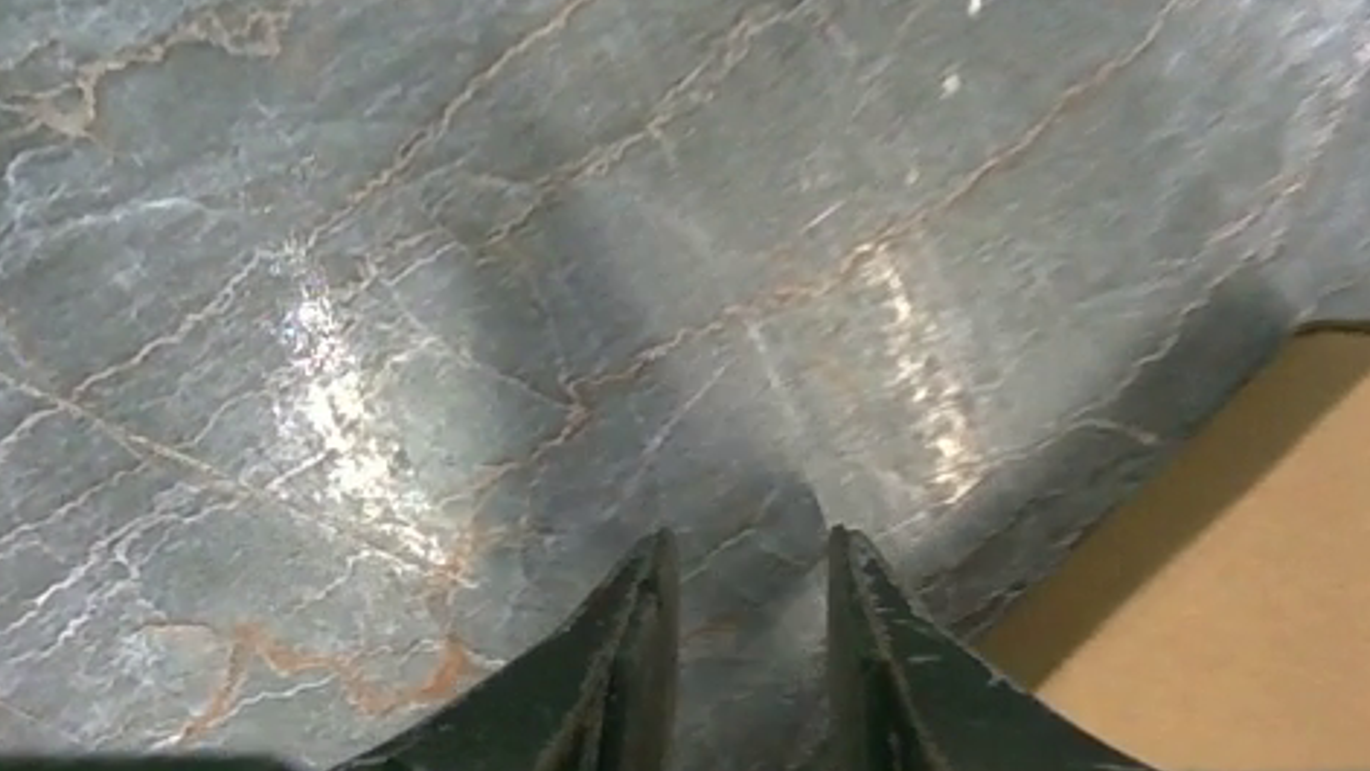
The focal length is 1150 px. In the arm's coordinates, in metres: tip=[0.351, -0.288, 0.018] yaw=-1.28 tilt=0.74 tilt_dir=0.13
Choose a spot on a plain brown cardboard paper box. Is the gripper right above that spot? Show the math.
Plain brown cardboard paper box: at (1359, 586)
Spot straight below the gripper: (740, 550)
Error right in the picture ≈ 0.072 m
Error up in the picture ≈ 0.000 m
Picture right, in the arm's axes = (cos(yaw), sin(yaw)) = (cos(-1.28), sin(-1.28)) = (0.287, -0.958)
Picture up, in the arm's axes = (-sin(yaw), cos(yaw)) = (0.958, 0.287)
Move = error right · picture right + error up · picture up = 0.072 · (0.287, -0.958) + 0.000 · (0.958, 0.287) = (0.021, -0.069) m
Goal = tip + move = (0.351, -0.288) + (0.021, -0.069) = (0.372, -0.357) m
Length of the move = √(0.021² + (-0.069)²) = 0.072 m
Lined up (within 0.02 m)? 0.072 ≥ 0.02, so no
